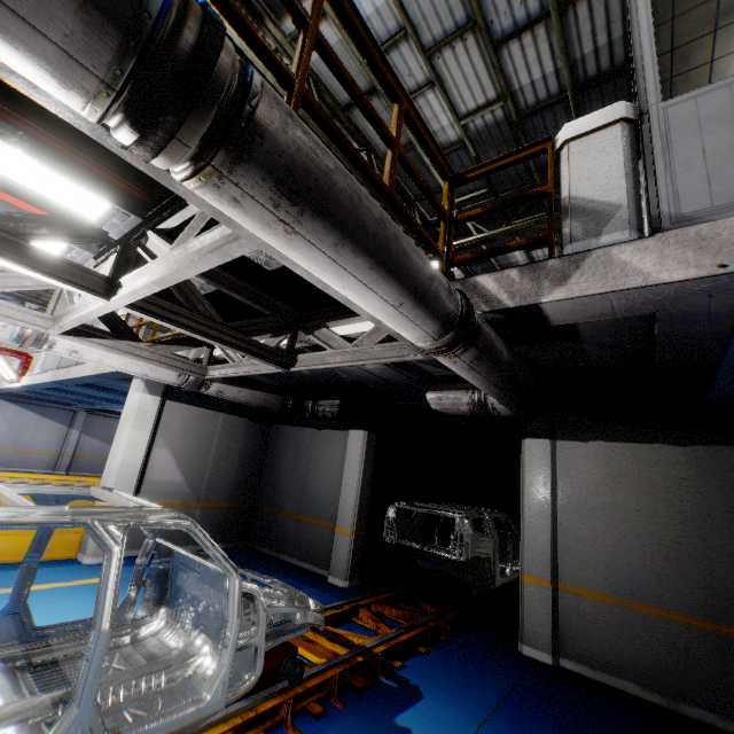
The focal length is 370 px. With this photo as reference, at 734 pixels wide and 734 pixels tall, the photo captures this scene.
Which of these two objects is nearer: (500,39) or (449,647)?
(449,647)

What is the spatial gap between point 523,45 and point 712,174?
16.7 feet

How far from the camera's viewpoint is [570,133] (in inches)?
129

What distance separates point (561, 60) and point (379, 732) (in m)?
9.31

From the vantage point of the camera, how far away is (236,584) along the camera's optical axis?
296cm

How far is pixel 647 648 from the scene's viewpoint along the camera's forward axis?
4.83 metres

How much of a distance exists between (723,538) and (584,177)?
496 cm

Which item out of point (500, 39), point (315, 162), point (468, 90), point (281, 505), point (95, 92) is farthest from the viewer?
point (281, 505)

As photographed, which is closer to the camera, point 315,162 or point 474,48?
point 315,162

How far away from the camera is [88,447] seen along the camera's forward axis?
2236 cm

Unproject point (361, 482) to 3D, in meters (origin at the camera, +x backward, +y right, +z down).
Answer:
(-8.16, -0.11, 2.56)

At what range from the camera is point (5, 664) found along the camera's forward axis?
9.87 ft

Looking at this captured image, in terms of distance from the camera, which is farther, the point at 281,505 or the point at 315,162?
the point at 281,505

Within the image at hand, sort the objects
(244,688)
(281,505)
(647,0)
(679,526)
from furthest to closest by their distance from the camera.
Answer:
(281,505) > (679,526) > (647,0) > (244,688)

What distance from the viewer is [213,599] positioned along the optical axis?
11.8 ft

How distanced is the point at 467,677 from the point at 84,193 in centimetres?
641

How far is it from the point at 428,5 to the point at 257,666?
853cm

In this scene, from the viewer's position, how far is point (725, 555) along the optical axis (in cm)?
466

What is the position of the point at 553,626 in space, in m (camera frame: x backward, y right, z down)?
(-5.43, 2.76, 3.85)

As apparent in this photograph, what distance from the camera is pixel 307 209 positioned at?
150 centimetres

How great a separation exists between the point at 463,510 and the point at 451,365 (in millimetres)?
5298

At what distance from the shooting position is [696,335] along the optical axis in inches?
124

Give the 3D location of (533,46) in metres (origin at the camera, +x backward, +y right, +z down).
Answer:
(-5.90, 2.68, -5.15)
